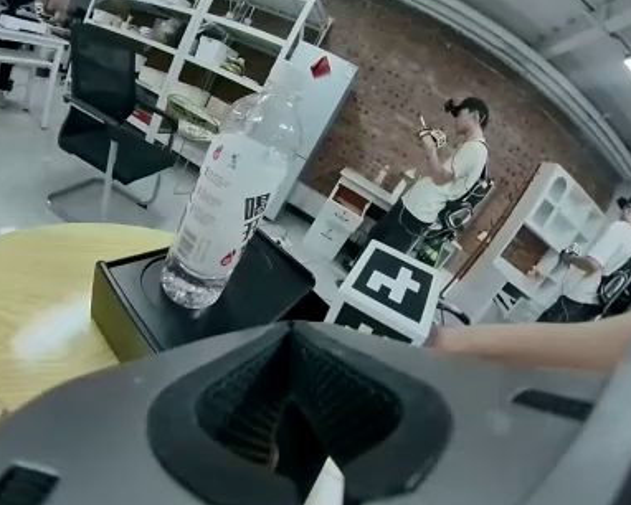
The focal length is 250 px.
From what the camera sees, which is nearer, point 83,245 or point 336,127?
point 83,245

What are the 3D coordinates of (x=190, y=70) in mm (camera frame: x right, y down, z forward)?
(-1397, -2041, 2119)

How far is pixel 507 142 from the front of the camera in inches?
82.15

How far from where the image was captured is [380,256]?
0.204 m

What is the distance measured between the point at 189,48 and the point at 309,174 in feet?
5.736

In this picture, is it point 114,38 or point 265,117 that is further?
point 114,38

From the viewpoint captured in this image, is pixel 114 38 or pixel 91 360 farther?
pixel 114 38

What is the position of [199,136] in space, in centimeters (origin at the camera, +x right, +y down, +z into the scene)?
(-91.0, -89.6, 167.3)

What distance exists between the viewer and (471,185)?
1.394 metres

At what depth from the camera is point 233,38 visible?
1955 millimetres

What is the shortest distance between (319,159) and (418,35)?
5.343ft

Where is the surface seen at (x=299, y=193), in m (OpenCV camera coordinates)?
(-0.163, -0.627, 2.626)

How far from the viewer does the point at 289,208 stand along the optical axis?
107.51 inches

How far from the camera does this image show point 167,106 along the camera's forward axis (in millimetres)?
1853

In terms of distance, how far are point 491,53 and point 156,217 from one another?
3.323 meters

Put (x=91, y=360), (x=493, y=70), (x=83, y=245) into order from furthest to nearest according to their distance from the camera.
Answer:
(x=493, y=70) → (x=83, y=245) → (x=91, y=360)

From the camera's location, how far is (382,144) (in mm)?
2315

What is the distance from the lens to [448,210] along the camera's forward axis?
1521 millimetres

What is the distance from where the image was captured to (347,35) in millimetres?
1895

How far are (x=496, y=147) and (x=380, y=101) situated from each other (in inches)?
50.35

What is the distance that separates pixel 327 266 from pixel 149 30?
9.895ft

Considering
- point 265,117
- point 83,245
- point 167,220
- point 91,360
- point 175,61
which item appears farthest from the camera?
point 175,61

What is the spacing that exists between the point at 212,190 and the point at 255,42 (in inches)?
100.08
